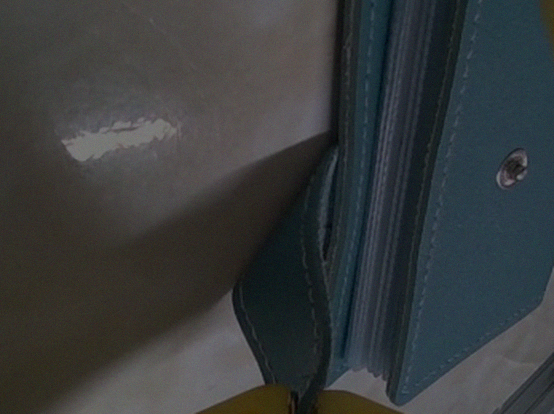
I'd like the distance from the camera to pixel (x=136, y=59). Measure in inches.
Roughly 3.1 inches.
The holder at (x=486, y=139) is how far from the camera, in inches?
I'd estimate 4.4 inches.
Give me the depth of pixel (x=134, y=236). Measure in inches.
It's roughly 3.5 inches from the lens.
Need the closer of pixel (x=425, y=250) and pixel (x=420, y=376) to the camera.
Pixel (x=425, y=250) is closer to the camera.
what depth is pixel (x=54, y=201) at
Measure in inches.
About 3.1 inches.
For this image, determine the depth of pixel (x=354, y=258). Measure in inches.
It's 4.5 inches away.
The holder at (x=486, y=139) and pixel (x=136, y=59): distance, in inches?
Roughly 2.5 inches in a straight line.
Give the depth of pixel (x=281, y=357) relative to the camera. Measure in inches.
3.9 inches from the camera.
